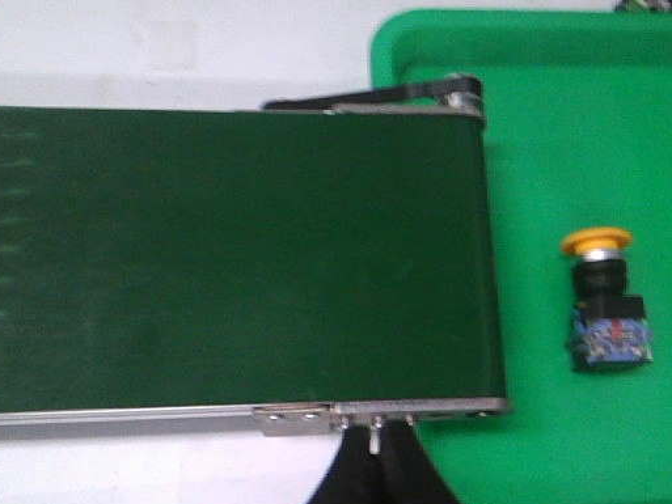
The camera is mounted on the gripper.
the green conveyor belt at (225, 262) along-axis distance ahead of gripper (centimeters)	18.2
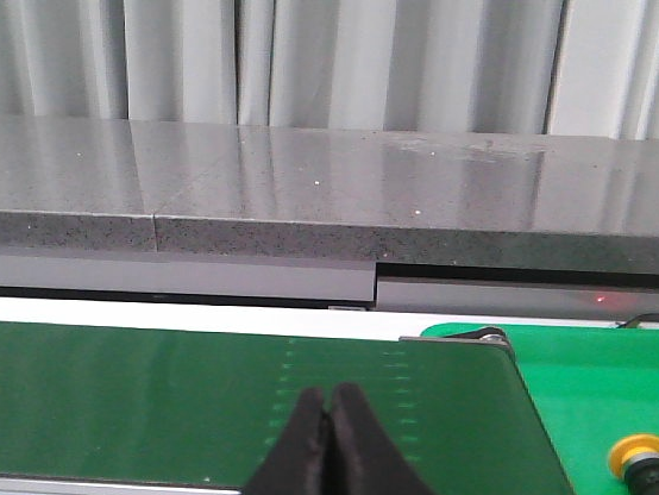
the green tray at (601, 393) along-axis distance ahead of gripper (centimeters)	31.8
